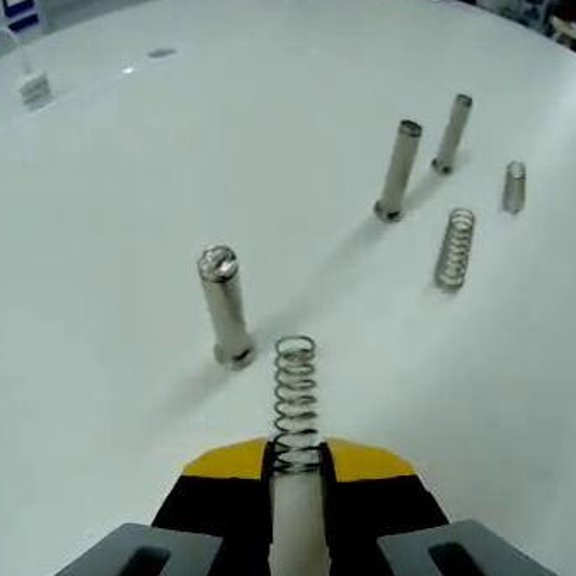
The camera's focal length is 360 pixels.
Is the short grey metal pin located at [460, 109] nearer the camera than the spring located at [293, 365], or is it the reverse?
the spring
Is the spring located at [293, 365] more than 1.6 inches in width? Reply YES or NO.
NO
